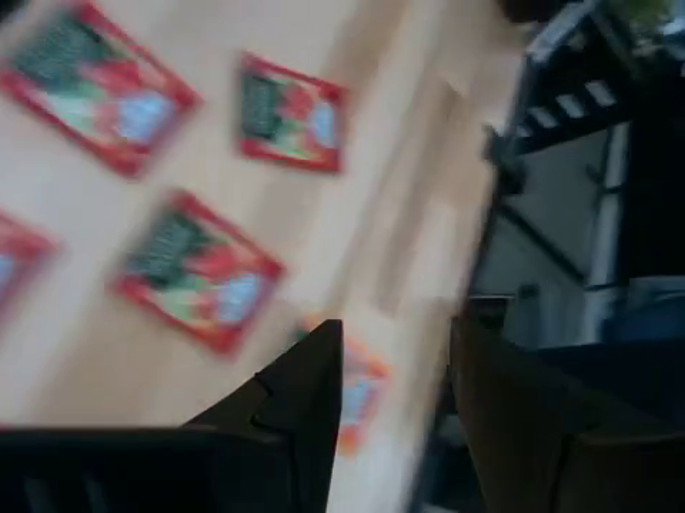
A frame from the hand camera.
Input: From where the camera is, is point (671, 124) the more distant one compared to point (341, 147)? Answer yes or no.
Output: Yes.
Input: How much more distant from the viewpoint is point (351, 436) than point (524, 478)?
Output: About 23.1cm.
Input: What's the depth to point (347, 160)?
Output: Approximately 32.4cm.
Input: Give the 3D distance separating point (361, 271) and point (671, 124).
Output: I'd say 59.5cm.
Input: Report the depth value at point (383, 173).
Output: It's about 34.1cm away.
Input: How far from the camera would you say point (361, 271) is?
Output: Maybe 32.0cm.
